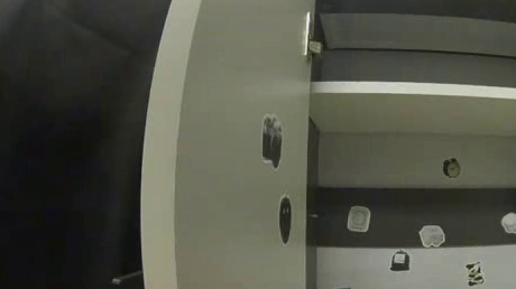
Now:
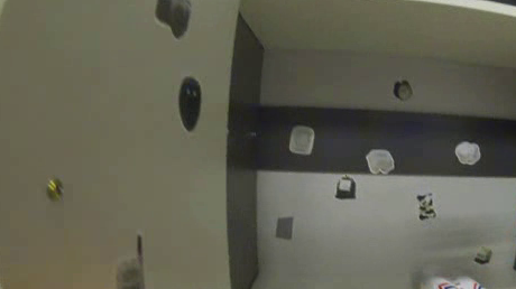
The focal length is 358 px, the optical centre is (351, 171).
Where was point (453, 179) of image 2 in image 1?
[500, 247]
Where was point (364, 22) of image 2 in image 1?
[417, 111]
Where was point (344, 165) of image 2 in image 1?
[399, 240]
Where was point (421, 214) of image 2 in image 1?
[470, 281]
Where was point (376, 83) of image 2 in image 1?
[426, 162]
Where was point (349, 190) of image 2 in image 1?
[403, 263]
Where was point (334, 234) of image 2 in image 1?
out of view
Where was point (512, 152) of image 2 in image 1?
out of view
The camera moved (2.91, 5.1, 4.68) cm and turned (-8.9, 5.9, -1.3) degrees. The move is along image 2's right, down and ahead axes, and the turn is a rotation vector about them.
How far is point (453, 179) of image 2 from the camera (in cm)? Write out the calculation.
Same point in image 1: (500, 247)
Lens distortion: too large to triangulate
Depth ~ 60.8 cm
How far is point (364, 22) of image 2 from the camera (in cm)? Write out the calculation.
Same point in image 1: (417, 111)
Lens distortion: too large to triangulate
Depth ~ 43.1 cm
